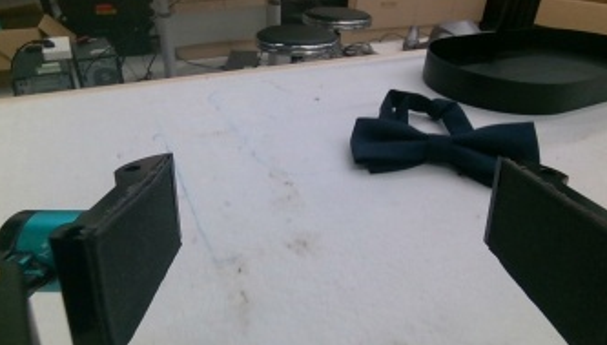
nearest to cam (the spot at pixel (210, 302)|the spot at pixel (41, 229))	spot at pixel (41, 229)
the spot at pixel (533, 185) observed depth (inches)	3.4
closer to camera (the spot at pixel (64, 285) vs the spot at pixel (418, 241))	spot at pixel (64, 285)
depth reading for the spot at pixel (600, 276) (inches)	2.7
depth to the spot at pixel (345, 329) (inches)	6.4
direct distance the spot at pixel (533, 185)–the spot at pixel (418, 241) (inches)	5.1
